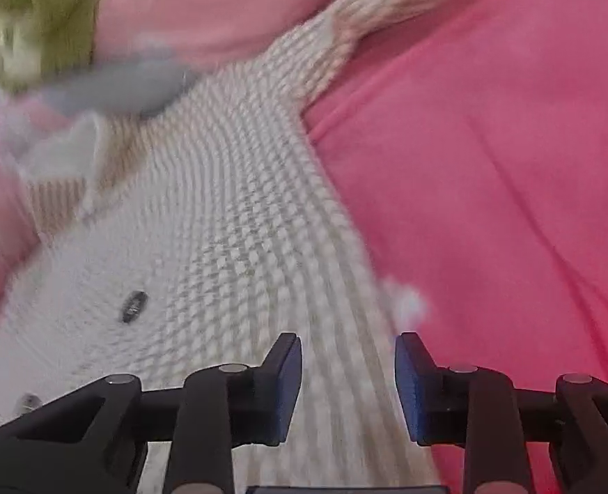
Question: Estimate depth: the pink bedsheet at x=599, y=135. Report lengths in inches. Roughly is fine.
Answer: 7 inches

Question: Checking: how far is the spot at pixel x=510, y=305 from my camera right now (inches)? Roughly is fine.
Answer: 6 inches

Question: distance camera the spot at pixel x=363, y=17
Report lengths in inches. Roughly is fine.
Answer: 14 inches

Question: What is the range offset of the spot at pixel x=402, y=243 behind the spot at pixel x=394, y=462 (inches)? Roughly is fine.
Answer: 3 inches

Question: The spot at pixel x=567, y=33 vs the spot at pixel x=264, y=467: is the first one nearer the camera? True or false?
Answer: false

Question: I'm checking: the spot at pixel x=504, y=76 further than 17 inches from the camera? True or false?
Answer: false

